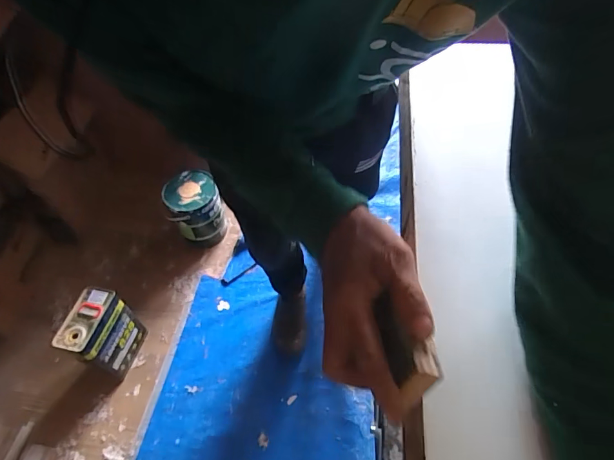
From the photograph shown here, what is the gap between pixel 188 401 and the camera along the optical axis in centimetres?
114.6

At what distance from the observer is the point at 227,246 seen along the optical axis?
1.45 m

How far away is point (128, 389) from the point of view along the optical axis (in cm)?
118.3

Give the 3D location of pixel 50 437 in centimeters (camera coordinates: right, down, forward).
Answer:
(-69.8, 56.6, 111.3)

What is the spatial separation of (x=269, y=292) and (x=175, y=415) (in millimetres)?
440

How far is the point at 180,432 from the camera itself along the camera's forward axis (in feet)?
3.61

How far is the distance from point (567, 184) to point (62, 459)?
4.330 ft

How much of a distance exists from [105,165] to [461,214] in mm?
1357

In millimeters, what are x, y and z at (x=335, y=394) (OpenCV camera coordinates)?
(77, 453, 1124)

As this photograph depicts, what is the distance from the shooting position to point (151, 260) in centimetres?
144.3

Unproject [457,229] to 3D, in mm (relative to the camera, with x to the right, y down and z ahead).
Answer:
(129, 0, 350)

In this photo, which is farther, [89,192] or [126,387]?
[89,192]

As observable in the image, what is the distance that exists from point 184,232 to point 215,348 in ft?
1.30

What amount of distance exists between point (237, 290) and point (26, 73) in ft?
2.97

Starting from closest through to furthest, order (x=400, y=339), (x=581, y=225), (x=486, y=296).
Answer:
1. (x=581, y=225)
2. (x=400, y=339)
3. (x=486, y=296)

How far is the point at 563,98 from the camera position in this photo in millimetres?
237

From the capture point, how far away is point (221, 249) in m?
1.44

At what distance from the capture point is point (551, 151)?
0.817ft

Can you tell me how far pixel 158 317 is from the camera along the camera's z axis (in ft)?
4.38

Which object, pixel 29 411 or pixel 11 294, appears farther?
pixel 11 294

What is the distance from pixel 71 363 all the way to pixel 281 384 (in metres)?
0.65

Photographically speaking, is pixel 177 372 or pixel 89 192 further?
pixel 89 192

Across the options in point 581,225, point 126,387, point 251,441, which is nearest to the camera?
point 581,225
